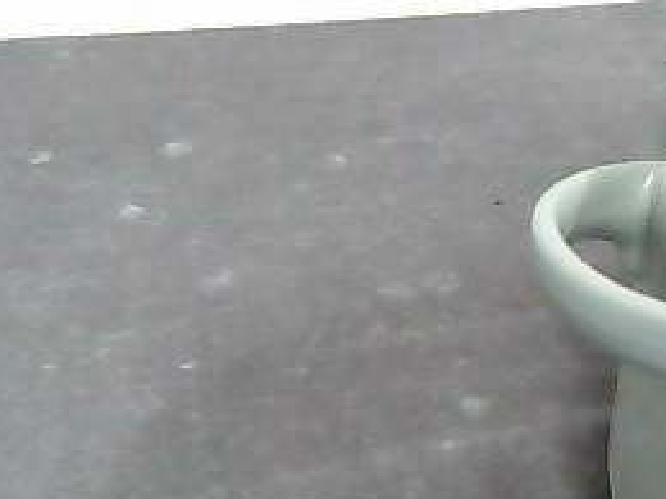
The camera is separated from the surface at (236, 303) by 44 cm.
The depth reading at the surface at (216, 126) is 60 cm.
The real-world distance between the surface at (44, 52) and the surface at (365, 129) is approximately 24 cm.
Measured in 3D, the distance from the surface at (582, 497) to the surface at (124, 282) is 21 cm.
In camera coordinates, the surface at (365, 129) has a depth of 59 cm.
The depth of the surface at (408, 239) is 48 cm.
